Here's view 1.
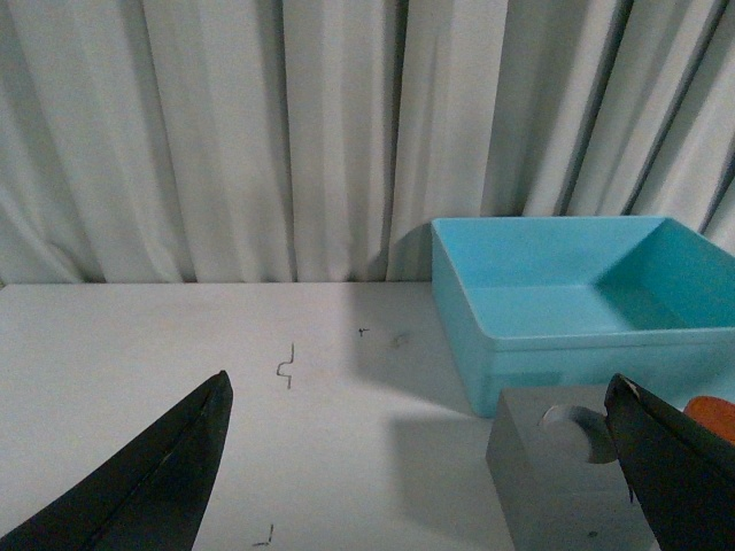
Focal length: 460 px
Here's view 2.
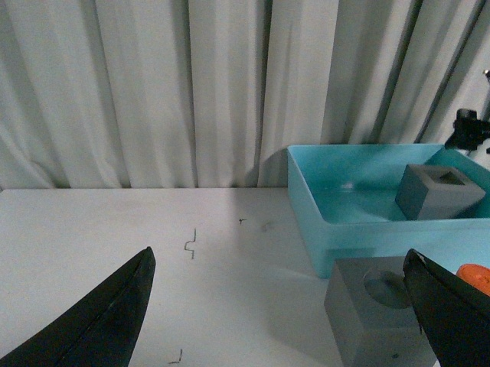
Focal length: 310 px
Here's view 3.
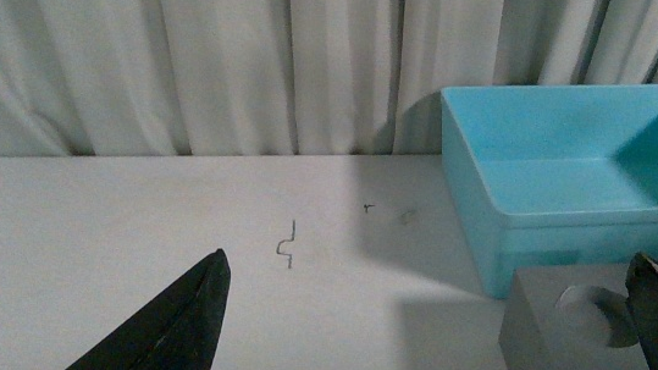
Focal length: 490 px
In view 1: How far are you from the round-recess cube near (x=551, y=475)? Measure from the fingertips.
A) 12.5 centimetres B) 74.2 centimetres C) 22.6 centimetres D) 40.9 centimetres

C) 22.6 centimetres

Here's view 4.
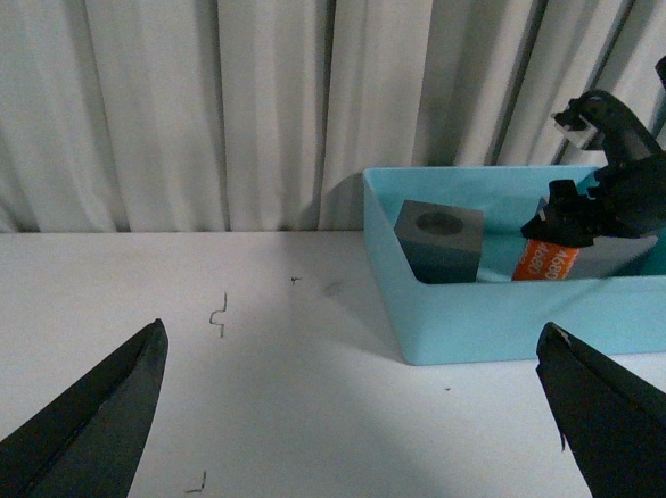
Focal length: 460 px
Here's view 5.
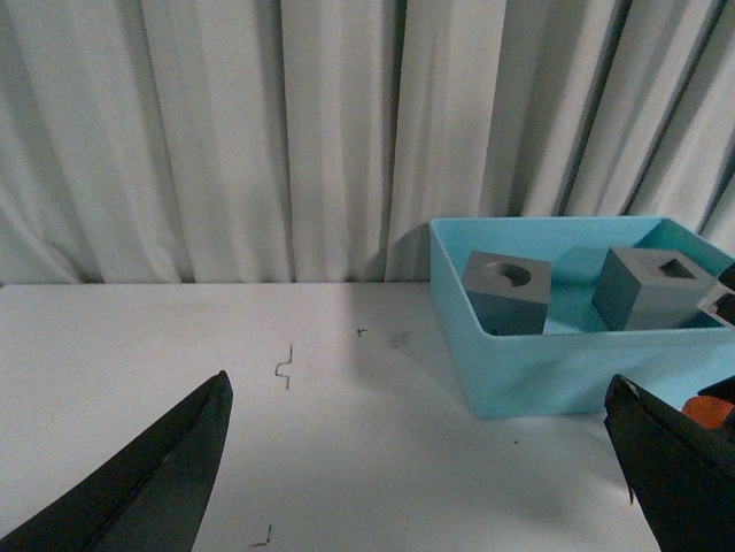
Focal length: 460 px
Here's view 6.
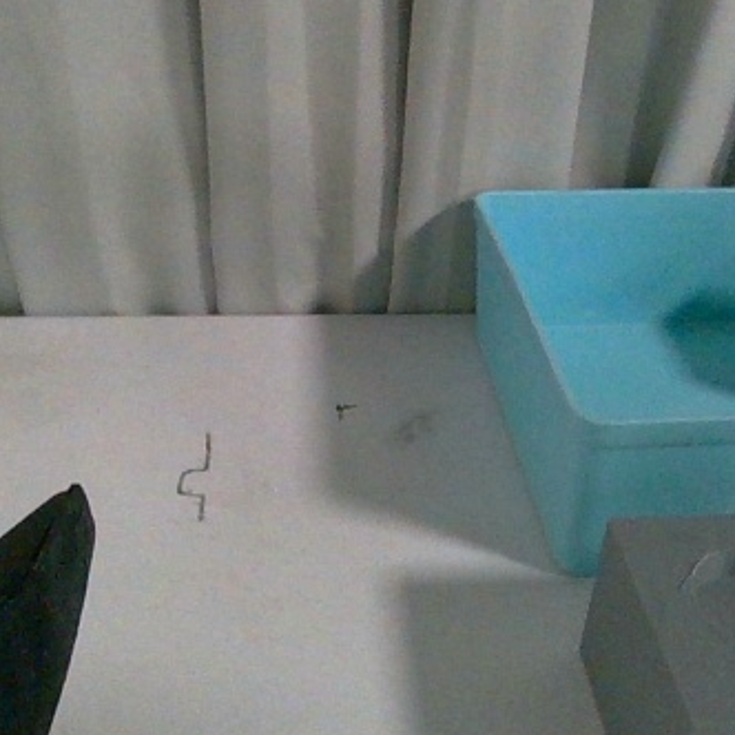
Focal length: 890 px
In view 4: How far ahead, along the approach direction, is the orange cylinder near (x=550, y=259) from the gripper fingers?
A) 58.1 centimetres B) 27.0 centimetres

B) 27.0 centimetres

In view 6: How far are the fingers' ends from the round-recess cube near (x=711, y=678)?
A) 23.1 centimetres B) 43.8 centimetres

A) 23.1 centimetres

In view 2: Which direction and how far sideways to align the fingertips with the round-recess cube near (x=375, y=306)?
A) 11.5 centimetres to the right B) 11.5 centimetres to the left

A) 11.5 centimetres to the right

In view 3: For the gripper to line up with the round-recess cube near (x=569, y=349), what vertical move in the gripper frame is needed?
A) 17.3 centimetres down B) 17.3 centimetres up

A) 17.3 centimetres down

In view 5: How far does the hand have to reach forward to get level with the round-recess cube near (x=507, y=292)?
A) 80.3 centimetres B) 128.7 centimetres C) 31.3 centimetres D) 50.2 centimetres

C) 31.3 centimetres

